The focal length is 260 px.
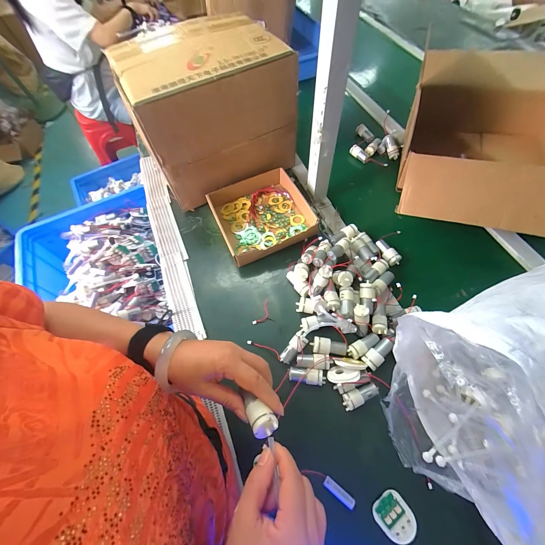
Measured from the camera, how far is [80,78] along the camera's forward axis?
1.191 m

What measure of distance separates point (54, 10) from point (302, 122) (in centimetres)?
104.5

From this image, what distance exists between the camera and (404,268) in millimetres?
576

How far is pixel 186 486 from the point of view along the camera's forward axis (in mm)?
229

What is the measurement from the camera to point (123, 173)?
1193mm

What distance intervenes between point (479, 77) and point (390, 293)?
0.648 meters

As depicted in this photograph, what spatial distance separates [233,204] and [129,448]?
1.888 ft

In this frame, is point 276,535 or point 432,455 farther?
point 432,455

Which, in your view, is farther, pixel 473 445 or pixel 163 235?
pixel 163 235

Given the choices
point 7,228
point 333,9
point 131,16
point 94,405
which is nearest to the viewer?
point 94,405

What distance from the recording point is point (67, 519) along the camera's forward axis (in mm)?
158

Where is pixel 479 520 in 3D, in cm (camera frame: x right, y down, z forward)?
(29.7, 35.6, 37.7)

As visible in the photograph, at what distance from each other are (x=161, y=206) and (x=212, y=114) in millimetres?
290

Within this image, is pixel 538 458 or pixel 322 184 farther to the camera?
pixel 322 184

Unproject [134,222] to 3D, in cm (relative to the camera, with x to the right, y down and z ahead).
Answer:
(-44.1, -16.0, 83.7)

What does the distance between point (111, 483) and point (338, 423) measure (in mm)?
383

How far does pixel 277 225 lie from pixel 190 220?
0.227 meters

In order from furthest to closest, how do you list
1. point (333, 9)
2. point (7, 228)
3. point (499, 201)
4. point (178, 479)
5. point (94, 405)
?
point (7, 228) → point (499, 201) → point (333, 9) → point (178, 479) → point (94, 405)

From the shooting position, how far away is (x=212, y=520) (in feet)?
0.908

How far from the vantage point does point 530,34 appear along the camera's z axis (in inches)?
54.17

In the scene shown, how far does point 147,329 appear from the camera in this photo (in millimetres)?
317

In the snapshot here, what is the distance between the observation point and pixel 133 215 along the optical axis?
841mm

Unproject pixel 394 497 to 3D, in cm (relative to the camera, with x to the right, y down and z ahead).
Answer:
(18.4, 33.9, 39.5)
